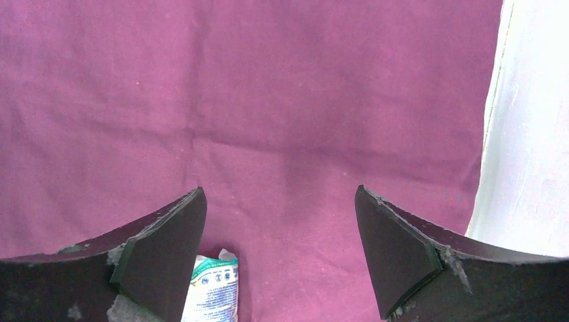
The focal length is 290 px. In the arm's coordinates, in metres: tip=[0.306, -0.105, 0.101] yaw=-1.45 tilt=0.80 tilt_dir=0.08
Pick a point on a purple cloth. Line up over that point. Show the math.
Purple cloth: at (273, 102)
Spot straight below the gripper: (276, 172)
Error right in the image ≈ -0.003 m
Error up in the image ≈ 0.058 m
Image right, in the arm's axes = (cos(yaw), sin(yaw)) = (cos(-1.45), sin(-1.45)) = (0.121, -0.993)
Image up, in the arm's axes = (-sin(yaw), cos(yaw)) = (0.993, 0.121)
Move = error right × image right + error up × image up = -0.003 × (0.121, -0.993) + 0.058 × (0.993, 0.121) = (0.057, 0.010) m
New position = tip + move = (0.306, -0.105) + (0.057, 0.010) = (0.363, -0.095) m
Distance to move = √(0.057² + 0.010²) = 0.058 m
Lined up to begin with (within 0.02 m)? 0.058 ≥ 0.02, so no
